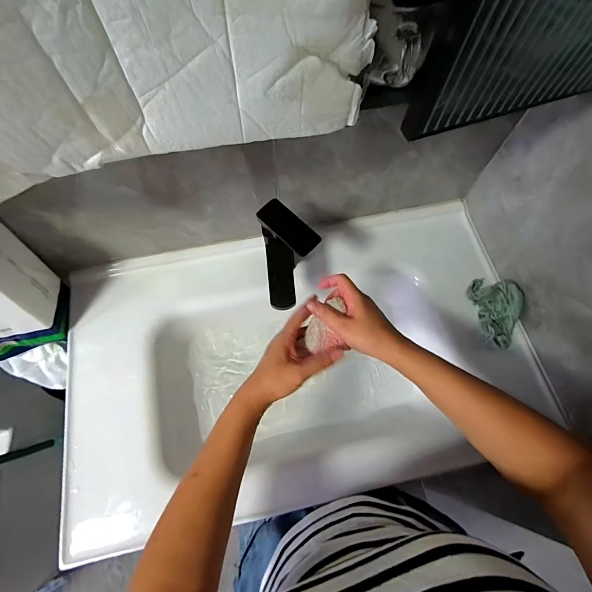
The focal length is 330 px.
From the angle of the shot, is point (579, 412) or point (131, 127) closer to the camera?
point (131, 127)

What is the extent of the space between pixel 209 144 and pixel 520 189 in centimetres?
50.8

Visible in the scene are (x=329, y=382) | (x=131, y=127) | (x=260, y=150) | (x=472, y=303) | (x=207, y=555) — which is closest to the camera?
(x=131, y=127)

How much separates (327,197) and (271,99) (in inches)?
13.02

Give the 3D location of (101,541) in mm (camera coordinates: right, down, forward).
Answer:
(-300, 378, 510)

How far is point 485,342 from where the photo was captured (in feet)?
1.902

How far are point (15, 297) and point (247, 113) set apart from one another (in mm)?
443

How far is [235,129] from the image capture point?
29.9 cm

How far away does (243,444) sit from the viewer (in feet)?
1.239

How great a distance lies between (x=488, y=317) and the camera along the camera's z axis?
595 mm

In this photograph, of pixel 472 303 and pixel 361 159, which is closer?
pixel 361 159

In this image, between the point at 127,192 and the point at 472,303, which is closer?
the point at 127,192

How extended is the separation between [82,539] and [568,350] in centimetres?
79.0

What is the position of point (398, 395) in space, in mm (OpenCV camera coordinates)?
(198, 193, 640)

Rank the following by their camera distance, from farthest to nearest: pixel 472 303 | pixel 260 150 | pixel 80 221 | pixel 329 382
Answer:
pixel 329 382 → pixel 472 303 → pixel 80 221 → pixel 260 150

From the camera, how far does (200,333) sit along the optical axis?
0.664 metres

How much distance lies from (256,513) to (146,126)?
1.665ft

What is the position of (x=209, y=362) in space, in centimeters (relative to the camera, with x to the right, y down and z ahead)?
(-17.5, 13.4, 66.7)

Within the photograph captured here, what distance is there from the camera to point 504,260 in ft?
2.011

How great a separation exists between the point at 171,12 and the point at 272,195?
0.350 metres

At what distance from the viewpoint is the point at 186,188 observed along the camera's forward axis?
507 millimetres

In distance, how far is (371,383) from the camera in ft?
2.168

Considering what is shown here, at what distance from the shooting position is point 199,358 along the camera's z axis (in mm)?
661
